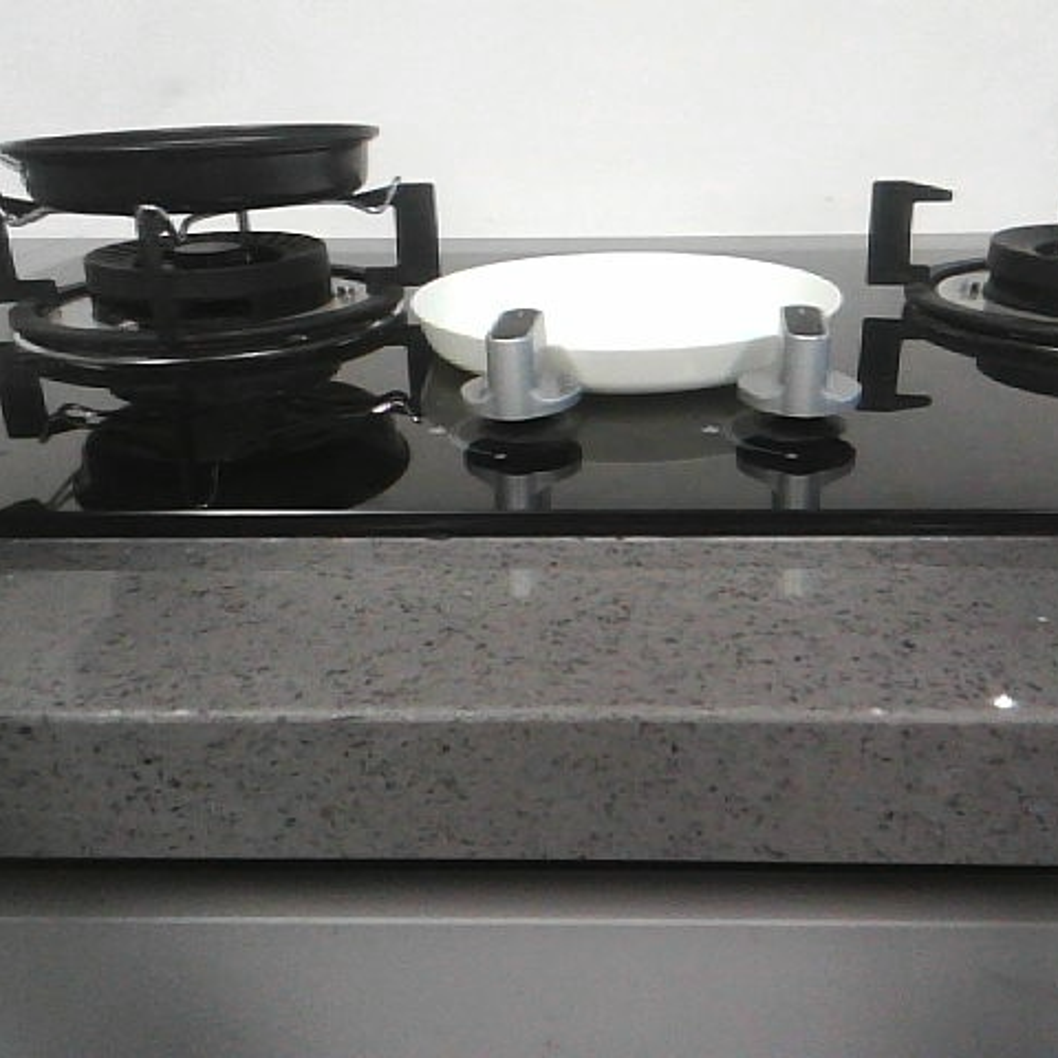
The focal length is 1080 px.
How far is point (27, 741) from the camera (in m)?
0.236
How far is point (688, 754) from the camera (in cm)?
23.4
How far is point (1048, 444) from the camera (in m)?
0.838
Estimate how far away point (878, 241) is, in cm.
53.0
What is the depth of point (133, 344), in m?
0.454
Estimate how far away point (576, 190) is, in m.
0.776
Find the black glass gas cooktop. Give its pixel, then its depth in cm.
(981, 457), 84.4 cm
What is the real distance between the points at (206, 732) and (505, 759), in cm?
6.5
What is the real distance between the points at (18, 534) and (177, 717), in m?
0.120
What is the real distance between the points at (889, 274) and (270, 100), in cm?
47.8
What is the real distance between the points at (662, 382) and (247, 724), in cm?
20.9
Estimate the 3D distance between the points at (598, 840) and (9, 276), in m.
0.434
